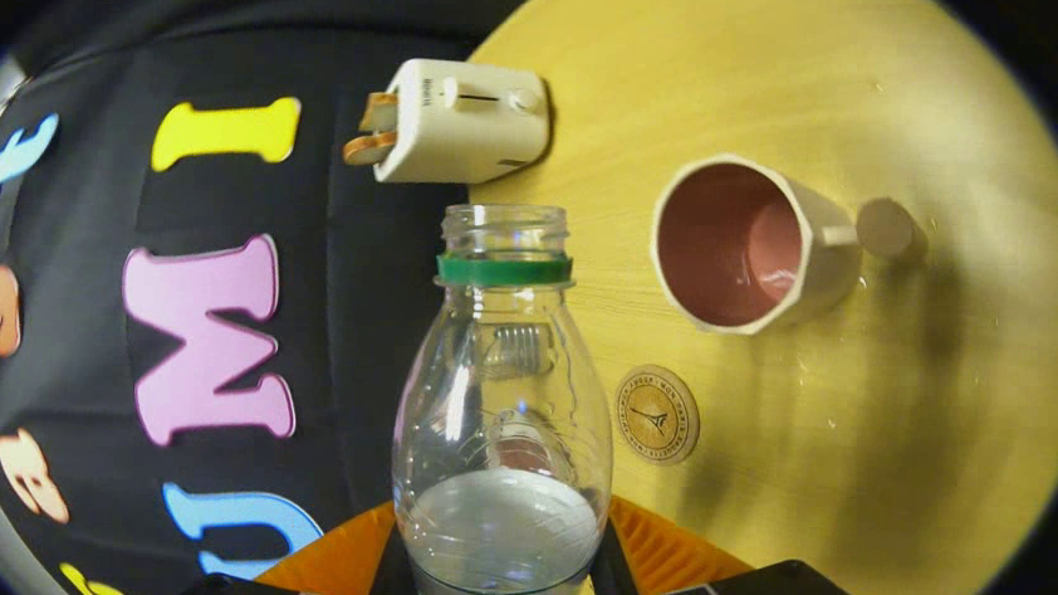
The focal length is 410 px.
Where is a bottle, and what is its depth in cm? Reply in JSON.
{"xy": [503, 443], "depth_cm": 8.8}
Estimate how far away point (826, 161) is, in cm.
16.2
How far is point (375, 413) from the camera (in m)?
0.648
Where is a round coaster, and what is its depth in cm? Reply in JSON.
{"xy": [660, 424], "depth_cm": 32.5}
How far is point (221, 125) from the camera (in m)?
0.539
